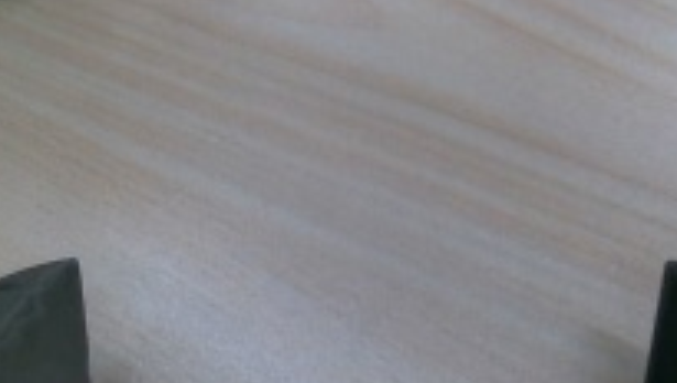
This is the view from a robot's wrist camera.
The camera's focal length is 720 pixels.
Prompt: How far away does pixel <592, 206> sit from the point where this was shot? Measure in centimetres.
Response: 12.4

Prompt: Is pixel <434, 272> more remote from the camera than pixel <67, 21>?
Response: no

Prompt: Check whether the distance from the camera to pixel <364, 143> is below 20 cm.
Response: yes

